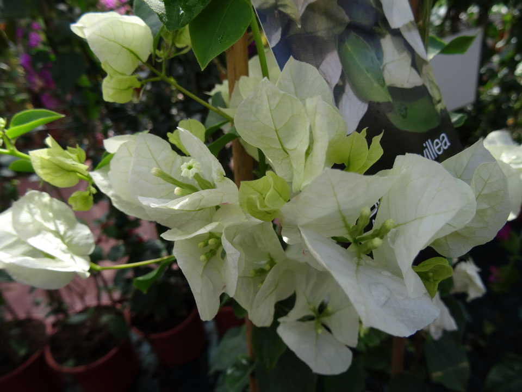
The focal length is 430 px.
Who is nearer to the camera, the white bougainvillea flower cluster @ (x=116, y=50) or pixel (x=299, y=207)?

pixel (x=299, y=207)

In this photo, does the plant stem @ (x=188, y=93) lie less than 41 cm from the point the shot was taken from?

yes

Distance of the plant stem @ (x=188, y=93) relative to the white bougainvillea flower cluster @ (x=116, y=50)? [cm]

3.2 cm

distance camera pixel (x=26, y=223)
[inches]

7.0 in

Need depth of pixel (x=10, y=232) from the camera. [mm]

179 mm

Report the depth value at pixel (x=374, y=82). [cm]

16.6 cm

